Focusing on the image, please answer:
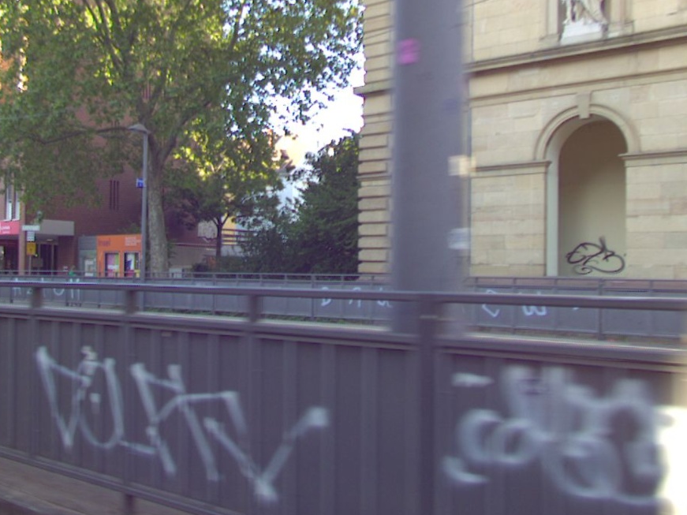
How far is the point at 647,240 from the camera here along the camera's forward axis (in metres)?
17.9

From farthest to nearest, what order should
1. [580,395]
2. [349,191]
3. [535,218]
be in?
1. [349,191]
2. [535,218]
3. [580,395]

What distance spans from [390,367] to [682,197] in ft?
30.5

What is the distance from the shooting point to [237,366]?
11033 millimetres

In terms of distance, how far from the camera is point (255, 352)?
42.8 ft

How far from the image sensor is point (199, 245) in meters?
49.1

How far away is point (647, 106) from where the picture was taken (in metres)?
17.9

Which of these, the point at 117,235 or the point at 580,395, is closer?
the point at 580,395

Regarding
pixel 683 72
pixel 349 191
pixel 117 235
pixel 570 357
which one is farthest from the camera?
pixel 117 235

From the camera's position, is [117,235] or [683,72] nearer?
[683,72]

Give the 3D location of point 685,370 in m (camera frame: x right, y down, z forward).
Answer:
(4.11, 1.33, 10.10)

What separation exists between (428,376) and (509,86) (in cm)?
1133

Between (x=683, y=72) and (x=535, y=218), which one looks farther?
(x=535, y=218)

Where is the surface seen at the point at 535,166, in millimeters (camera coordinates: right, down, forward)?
(4467, -2097, 19213)

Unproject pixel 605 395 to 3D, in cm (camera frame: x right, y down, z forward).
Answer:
(284, 147, 901)

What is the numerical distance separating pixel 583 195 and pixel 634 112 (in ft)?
14.5

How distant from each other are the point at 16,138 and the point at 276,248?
1096cm

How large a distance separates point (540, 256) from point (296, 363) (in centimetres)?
951

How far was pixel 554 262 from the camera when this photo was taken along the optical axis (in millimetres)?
19726

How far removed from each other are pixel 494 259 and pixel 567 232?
11.8 feet

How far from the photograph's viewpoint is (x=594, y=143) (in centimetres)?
2211

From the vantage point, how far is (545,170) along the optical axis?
19.2m

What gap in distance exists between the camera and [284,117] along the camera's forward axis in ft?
95.5
